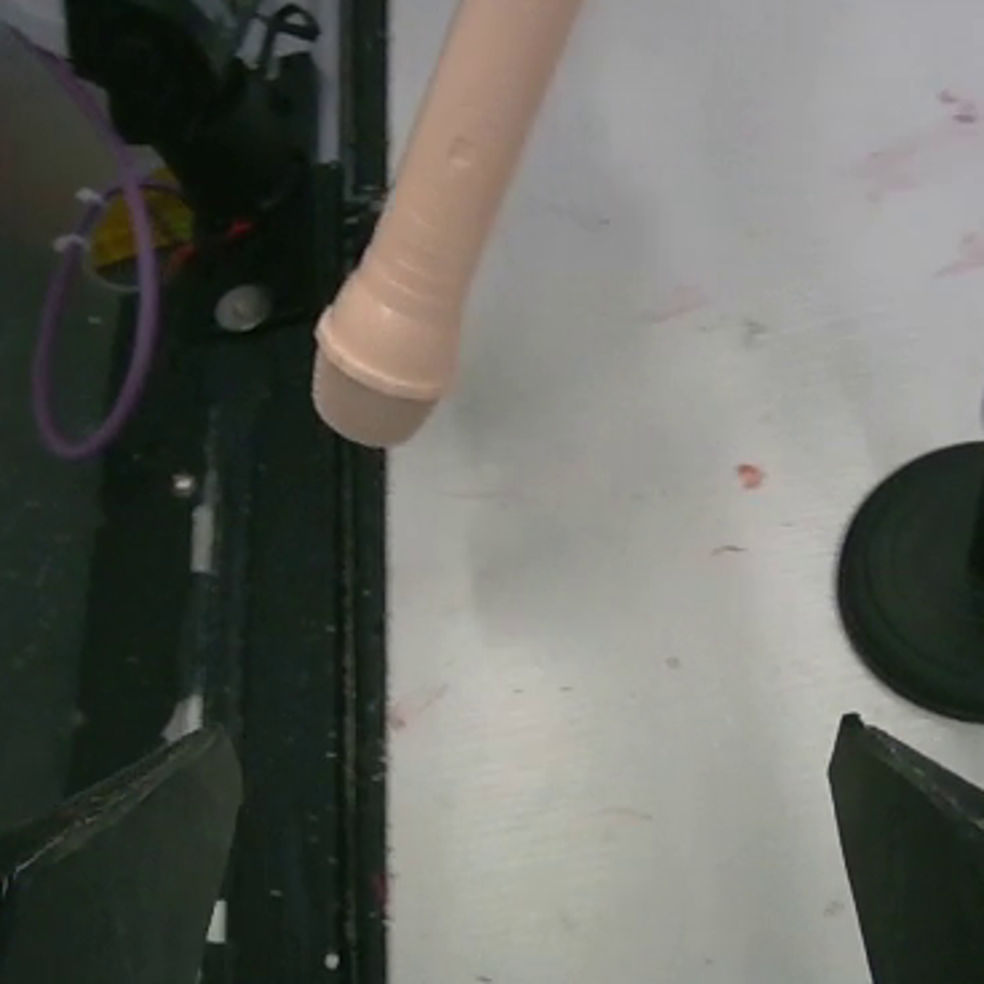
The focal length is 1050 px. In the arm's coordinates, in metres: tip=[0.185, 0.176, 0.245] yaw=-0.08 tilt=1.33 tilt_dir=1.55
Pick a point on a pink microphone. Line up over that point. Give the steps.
Pink microphone: at (391, 324)
Spot straight below the gripper: (709, 968)
Offset right in the image ≈ -0.079 m
Offset up in the image ≈ 0.188 m
Image right, in the arm's axes = (cos(yaw), sin(yaw)) = (cos(-0.08), sin(-0.08)) = (0.997, -0.080)
Image up, in the arm's axes = (-sin(yaw), cos(yaw)) = (0.080, 0.997)
Move = offset right × image right + offset up × image up = -0.079 × (0.997, -0.080) + 0.188 × (0.080, 0.997) = (-0.064, 0.194) m
New position = tip + move = (0.185, 0.176) + (-0.064, 0.194) = (0.121, 0.370) m
Distance to move = √((-0.064)² + 0.194²) = 0.204 m
Lined up to begin with (within 0.02 m)? 0.204 ≥ 0.02, so no
